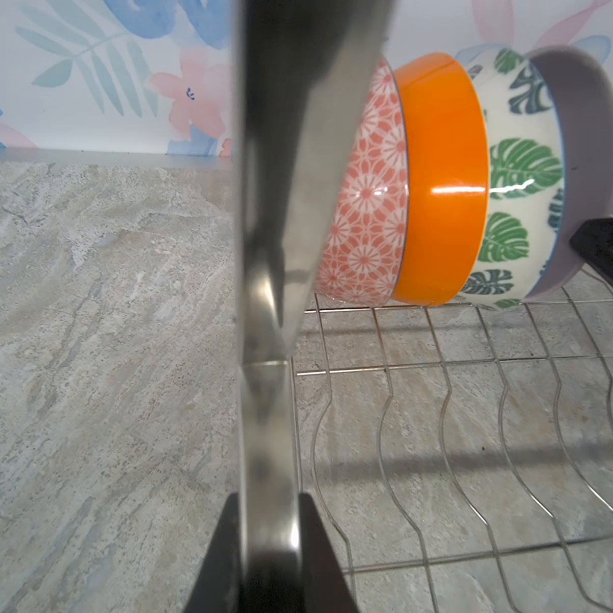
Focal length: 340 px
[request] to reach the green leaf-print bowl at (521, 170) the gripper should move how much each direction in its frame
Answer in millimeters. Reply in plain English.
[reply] The TCP reaches the green leaf-print bowl at (521, 170) after a tool-frame translation of 97 millimetres to the right, 75 millimetres up and 80 millimetres forward.
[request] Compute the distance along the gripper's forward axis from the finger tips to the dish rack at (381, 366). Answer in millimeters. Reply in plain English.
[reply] In the gripper's forward direction, the gap from the tips to the dish rack measures 143 millimetres.
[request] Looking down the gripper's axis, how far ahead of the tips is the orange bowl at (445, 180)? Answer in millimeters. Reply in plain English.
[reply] Along the gripper's pointing direction, the orange bowl at (445, 180) lies ahead of the fingertips by 80 millimetres.
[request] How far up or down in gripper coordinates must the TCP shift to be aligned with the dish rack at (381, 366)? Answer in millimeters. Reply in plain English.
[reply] In the tool frame, the vertical correction needed to align with the dish rack at (381, 366) is 54 millimetres down.
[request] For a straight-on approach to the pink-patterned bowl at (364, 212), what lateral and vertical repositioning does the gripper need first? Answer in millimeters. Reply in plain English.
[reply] The alignment correction needed for the pink-patterned bowl at (364, 212) in the gripper's own frame is 37 millimetres to the right and 60 millimetres up.
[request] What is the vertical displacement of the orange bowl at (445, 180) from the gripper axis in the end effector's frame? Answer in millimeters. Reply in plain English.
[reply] Measured in the wrist cam image, the orange bowl at (445, 180)'s vertical distance from the end effector's aim line is 71 millimetres up.
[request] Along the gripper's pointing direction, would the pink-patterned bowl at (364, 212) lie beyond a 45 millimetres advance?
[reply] yes
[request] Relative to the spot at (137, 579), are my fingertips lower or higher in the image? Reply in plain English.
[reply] The fingertips are higher in the image.
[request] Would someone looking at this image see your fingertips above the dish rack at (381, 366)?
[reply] No.
